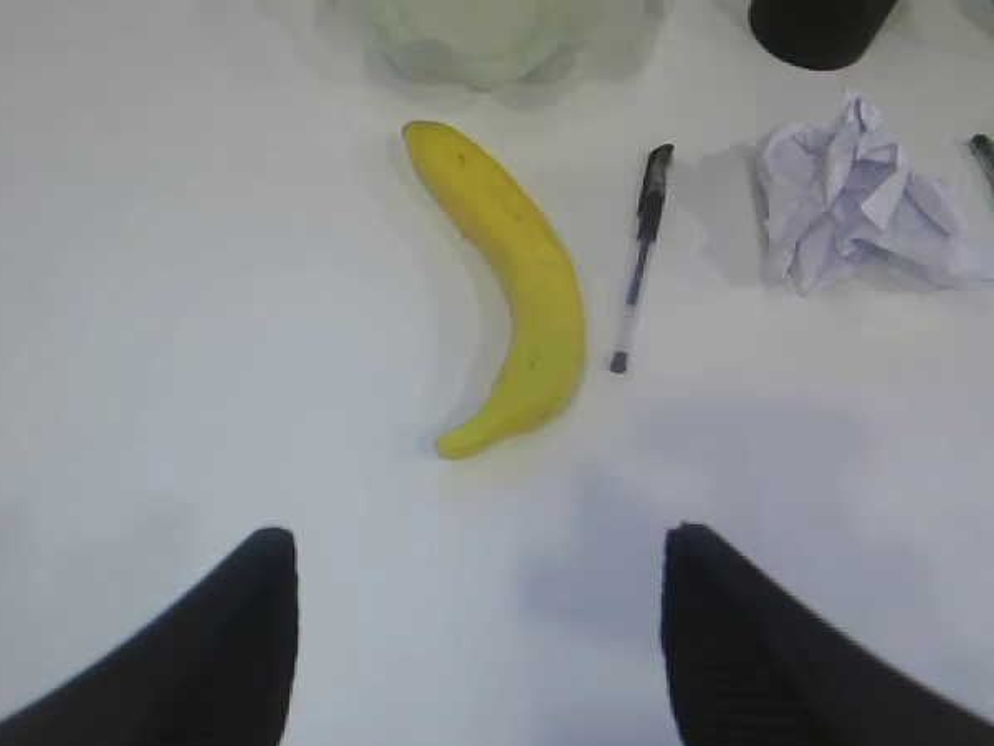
fingers to the yellow banana at pixel 470,186 forward along the approach axis ... 0.322 metres
TCP to the pen at pixel 654,189 along tool axis ... 0.362 metres
planar end effector move to the pen at pixel 654,189 ... 0.101 metres right, 0.004 metres up
gripper-frame in-plane TCP move to the yellow banana at pixel 470,186 ... 0.002 metres left, 0.011 metres up
